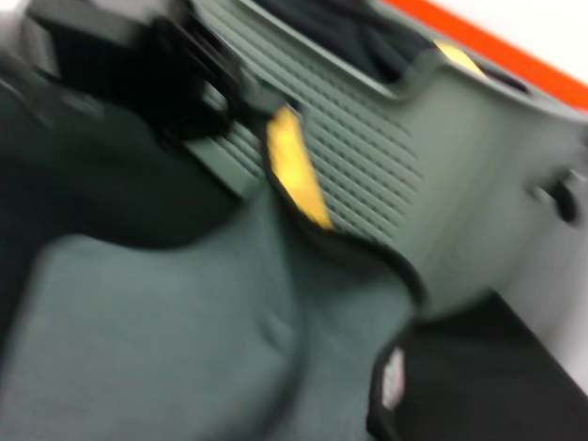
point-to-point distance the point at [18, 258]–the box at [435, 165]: 26.0 cm
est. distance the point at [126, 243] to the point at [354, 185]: 16.4 cm
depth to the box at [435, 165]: 37.0 cm
